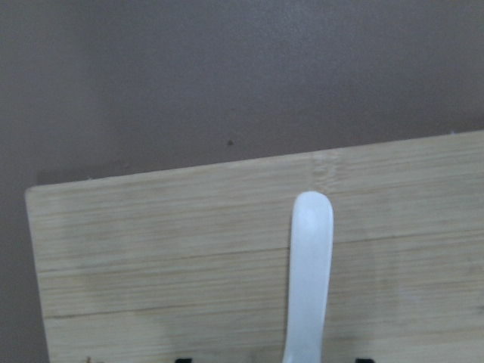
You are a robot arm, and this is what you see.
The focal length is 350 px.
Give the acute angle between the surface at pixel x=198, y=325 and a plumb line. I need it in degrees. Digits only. 90
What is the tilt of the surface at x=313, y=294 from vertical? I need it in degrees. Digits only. 83
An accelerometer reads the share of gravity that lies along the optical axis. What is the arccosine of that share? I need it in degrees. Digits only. 5
